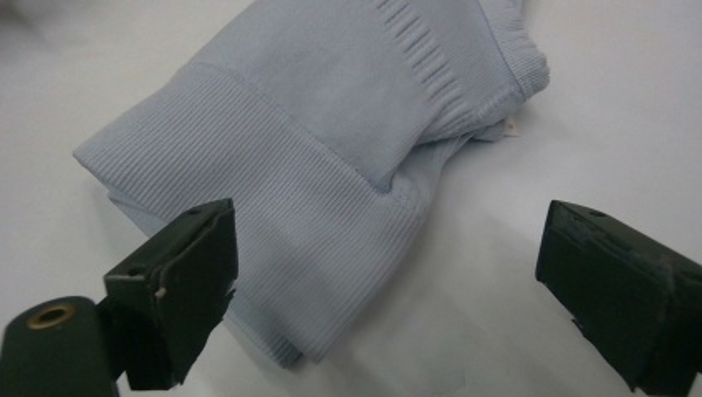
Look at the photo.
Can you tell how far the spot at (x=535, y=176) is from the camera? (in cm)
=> 15.5 cm
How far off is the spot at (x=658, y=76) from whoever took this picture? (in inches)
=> 7.3 in
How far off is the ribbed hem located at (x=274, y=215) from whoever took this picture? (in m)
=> 0.136 m
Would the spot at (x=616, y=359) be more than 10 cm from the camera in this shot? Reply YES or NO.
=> NO
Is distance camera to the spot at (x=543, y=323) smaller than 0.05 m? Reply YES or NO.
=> NO
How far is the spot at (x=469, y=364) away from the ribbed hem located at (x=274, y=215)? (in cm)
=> 8.4 cm
